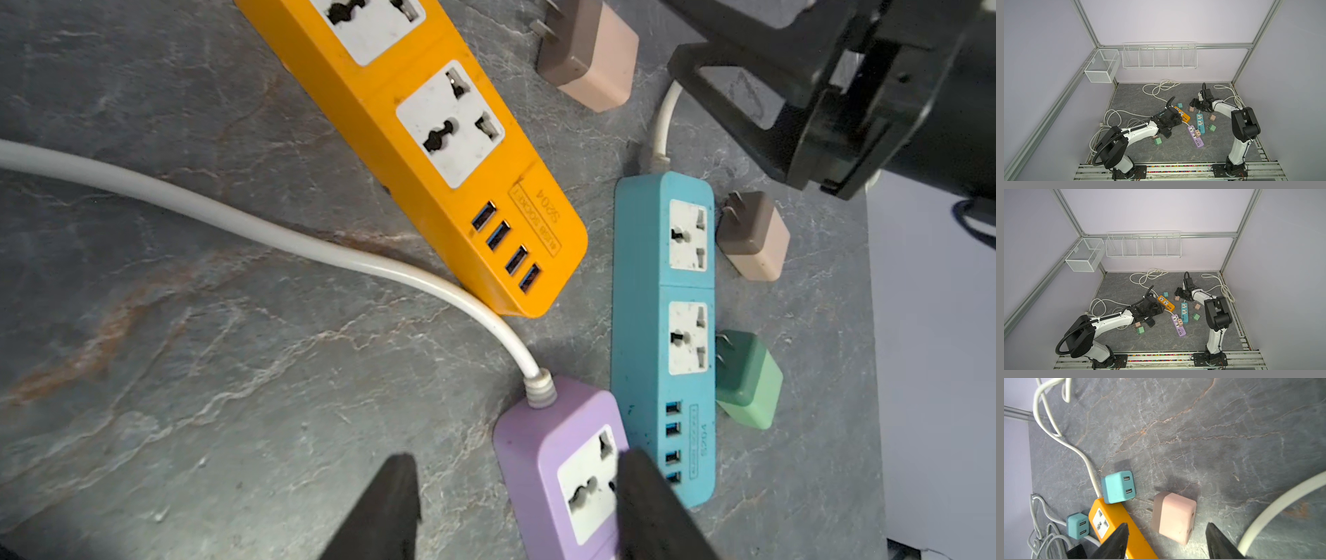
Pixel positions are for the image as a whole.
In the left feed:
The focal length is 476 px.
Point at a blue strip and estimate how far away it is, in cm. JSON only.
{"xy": [662, 322], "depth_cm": 23.6}
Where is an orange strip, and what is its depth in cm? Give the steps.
Position in the image: (409, 88)
Opposite edges: (311, 98), (438, 3)
Span in pixels = sqrt((438 - 311)^2 + (98 - 3)^2) = 159 px
Actual span ≈ 5.6 cm
Distance from the camera = focal length * actual span / span in pixels = 476 * 5.6 / 159 = 16.8 cm
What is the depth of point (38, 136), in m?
0.13
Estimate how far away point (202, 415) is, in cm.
15.0
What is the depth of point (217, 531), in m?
0.15
